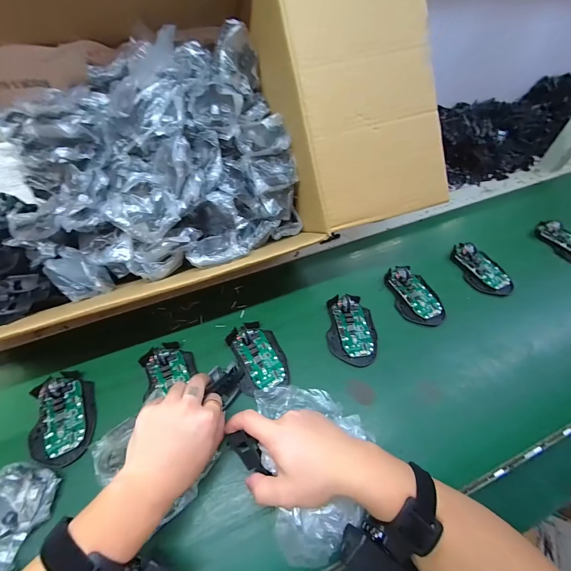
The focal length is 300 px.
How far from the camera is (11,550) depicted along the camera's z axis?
0.30 m

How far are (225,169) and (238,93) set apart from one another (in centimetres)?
10.7

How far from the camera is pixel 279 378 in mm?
409

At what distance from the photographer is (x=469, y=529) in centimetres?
25.6

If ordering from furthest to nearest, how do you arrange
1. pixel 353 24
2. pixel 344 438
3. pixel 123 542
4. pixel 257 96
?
pixel 257 96, pixel 353 24, pixel 344 438, pixel 123 542

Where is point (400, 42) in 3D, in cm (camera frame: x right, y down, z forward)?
(14.3, -30.2, 36.8)

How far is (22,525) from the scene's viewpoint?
0.31 metres

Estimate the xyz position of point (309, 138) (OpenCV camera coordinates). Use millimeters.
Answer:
(30, -184, 372)

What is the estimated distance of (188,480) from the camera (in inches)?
11.20

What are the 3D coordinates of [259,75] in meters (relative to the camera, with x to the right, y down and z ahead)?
(-0.040, -0.318, 0.449)

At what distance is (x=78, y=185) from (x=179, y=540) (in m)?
0.43

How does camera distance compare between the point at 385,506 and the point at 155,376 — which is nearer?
the point at 385,506

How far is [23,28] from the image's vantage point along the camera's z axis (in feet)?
1.57

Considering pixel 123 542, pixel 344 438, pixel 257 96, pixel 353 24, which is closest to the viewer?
pixel 123 542

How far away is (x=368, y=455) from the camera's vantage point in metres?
0.29

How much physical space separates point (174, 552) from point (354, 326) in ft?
1.12

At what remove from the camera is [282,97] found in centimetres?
40.6

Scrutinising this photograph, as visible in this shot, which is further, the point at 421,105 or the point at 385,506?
the point at 421,105

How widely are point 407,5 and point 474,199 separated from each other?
0.43 meters

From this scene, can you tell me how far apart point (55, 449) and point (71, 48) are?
0.56 meters

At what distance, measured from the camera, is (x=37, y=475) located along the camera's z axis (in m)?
0.32

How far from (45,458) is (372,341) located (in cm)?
44.2

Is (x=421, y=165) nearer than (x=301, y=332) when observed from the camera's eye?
Yes
